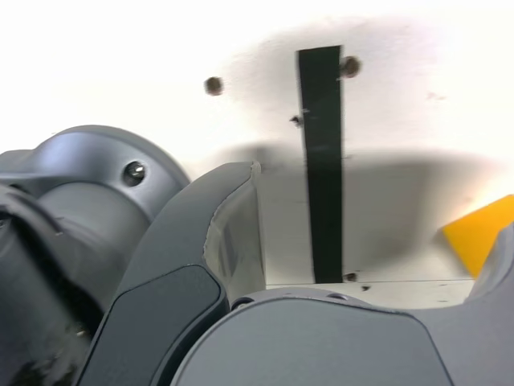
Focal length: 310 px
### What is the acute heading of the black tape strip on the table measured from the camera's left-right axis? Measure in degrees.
81

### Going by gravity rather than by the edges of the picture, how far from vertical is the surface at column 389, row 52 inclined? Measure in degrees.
90

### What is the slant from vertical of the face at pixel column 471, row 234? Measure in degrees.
19

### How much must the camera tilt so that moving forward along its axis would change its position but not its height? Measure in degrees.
57

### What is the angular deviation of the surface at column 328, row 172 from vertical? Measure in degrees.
90

